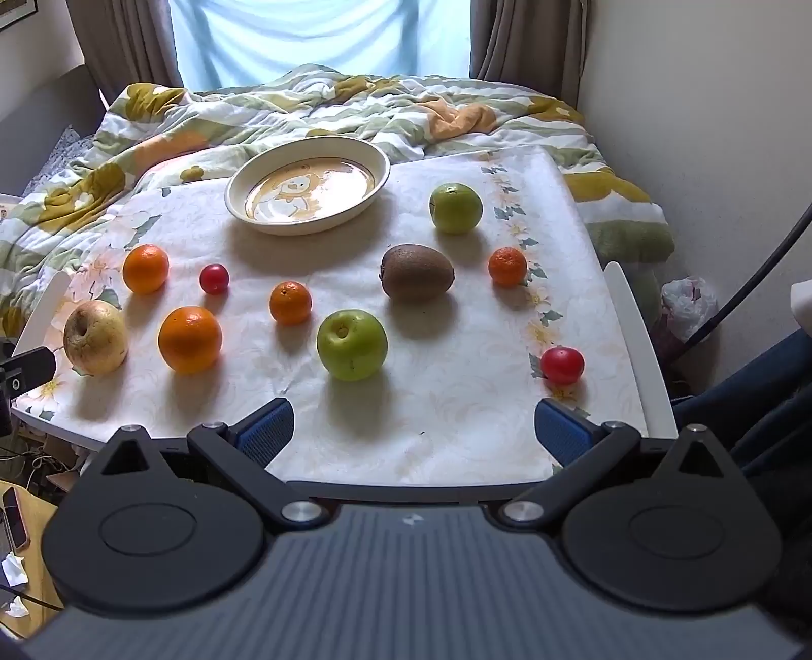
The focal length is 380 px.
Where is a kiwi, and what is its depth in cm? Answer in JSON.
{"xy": [415, 273], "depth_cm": 31.4}
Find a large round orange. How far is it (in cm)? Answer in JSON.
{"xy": [190, 337], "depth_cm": 26.2}
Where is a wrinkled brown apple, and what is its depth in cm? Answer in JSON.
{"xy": [94, 328], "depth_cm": 25.0}
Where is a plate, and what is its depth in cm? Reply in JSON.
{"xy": [308, 184], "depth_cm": 44.7}
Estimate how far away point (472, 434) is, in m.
0.261
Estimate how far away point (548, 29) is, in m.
1.086
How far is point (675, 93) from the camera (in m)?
0.658
